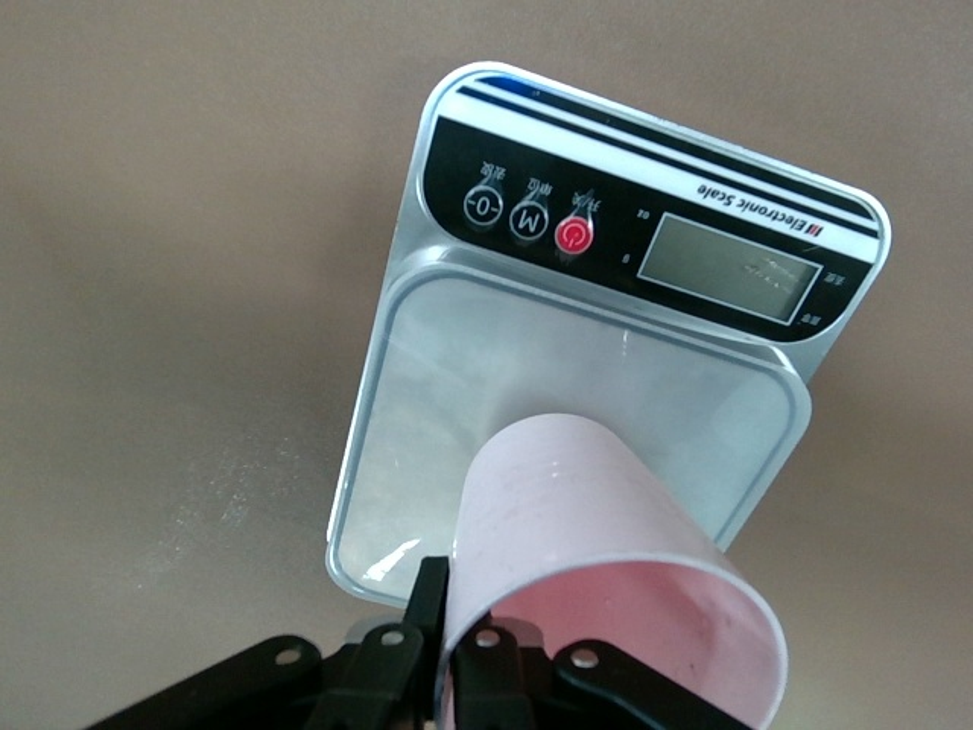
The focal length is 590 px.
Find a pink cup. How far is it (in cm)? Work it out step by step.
Pixel: (586, 510)
Endpoints: (452, 571), (736, 571)
Size in pixels = 736 - 452 = 284 px
Real size ≈ 7.0 cm
Distance from the camera = focal length · real size / size in pixels = 590 · 7.0 / 284 = 14.5 cm
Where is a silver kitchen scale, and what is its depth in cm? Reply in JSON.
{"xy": [502, 358], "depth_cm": 19.2}
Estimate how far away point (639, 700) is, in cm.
9.7
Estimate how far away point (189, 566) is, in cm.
28.9
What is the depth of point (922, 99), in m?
0.180
